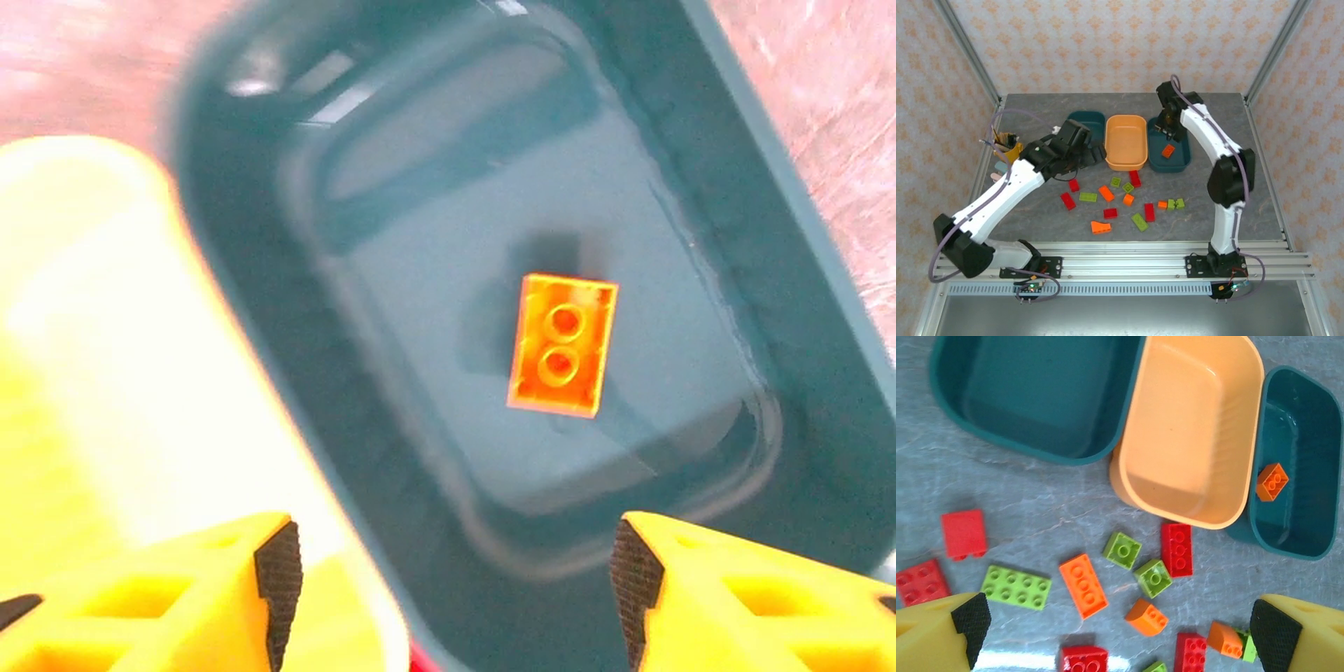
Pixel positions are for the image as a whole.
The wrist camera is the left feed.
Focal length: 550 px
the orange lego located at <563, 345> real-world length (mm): 50
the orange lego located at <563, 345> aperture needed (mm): 33
